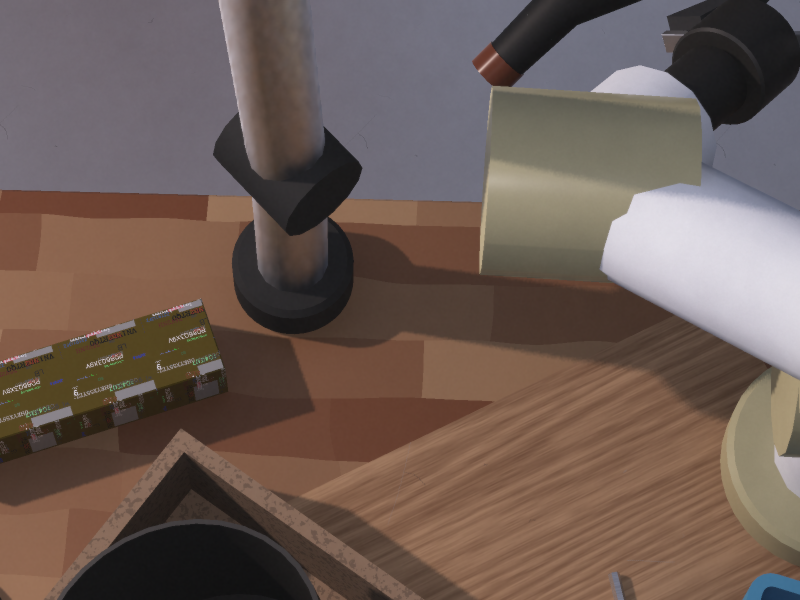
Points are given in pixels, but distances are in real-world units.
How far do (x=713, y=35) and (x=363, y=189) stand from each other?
34.33 inches

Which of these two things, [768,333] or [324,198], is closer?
[768,333]

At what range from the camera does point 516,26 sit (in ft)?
5.066

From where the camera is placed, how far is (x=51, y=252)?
156.9 cm

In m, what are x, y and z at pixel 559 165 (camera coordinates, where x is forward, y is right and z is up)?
(1.283, 0.084, 0.071)

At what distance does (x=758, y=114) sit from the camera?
2.286m

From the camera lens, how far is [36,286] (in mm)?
1559

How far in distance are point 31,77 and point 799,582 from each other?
1105 millimetres

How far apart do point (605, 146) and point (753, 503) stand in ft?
0.976

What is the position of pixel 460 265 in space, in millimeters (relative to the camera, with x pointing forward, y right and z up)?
(1571, 39, 22)

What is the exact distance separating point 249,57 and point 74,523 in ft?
1.306

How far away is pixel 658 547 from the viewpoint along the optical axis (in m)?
1.501

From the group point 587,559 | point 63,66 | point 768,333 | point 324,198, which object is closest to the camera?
point 768,333

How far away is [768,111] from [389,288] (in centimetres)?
82.2

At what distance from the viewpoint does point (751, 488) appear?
148.0cm

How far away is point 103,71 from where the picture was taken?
228.9 cm

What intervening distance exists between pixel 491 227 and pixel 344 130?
39.03 inches

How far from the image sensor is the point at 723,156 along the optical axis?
2.269 metres

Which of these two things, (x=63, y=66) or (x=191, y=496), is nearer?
(x=191, y=496)

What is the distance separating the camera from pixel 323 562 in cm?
144.2

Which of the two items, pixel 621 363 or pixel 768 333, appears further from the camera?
pixel 621 363

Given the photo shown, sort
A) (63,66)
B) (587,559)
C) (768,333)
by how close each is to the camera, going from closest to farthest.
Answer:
(768,333) → (587,559) → (63,66)

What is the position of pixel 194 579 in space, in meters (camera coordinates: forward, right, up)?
(1.447, -0.122, -0.166)
